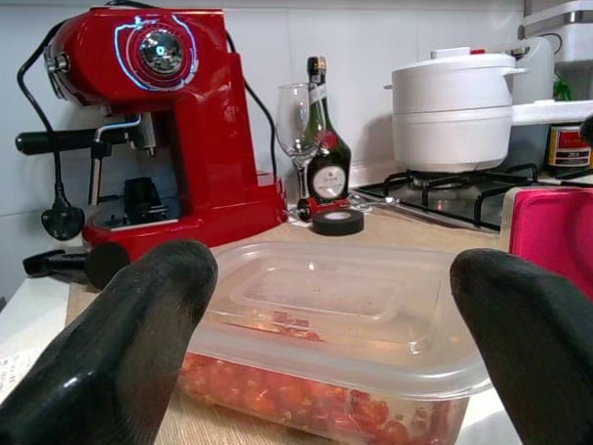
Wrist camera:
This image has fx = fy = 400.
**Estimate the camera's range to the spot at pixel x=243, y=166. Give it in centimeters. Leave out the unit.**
52.1

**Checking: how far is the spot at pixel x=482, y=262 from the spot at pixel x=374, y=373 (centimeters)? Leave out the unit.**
7.8

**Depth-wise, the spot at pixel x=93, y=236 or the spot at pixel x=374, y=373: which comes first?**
spot at pixel x=374, y=373

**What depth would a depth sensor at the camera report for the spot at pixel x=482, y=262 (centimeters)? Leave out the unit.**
9.0

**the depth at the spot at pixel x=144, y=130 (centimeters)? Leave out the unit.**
53.5

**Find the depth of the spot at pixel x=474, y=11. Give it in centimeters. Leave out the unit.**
89.0

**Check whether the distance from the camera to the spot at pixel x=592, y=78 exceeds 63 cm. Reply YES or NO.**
YES

